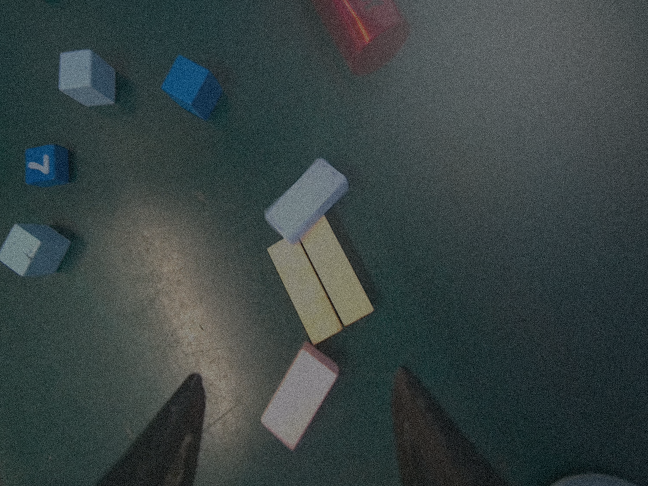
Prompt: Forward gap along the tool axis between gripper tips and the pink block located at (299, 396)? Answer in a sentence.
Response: The gripper's remaining advance to be level with the pink block located at (299, 396) is 66 mm.

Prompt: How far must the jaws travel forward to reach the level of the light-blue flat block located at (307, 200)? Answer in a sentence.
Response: Only counting the approach direction, the light-blue flat block located at (307, 200) is forward of the fingertip plane by 136 mm.

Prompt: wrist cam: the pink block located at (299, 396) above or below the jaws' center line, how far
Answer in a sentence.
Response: In the gripper's frame, the pink block located at (299, 396) sits relative to its pointing line, up or down, at 102 mm down.

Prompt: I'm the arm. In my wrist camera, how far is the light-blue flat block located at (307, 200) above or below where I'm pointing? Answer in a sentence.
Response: Relative to where the jaws point in the wrist view, the light-blue flat block located at (307, 200) is 4 mm up.

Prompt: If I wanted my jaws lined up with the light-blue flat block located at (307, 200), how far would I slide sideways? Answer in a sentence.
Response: Laterally, the light-blue flat block located at (307, 200) lies away from the gripper tips by 16 mm to the right.

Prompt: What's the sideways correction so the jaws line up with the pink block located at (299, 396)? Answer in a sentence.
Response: Laterally, the pink block located at (299, 396) lies away from the gripper tips by 9 mm to the right.

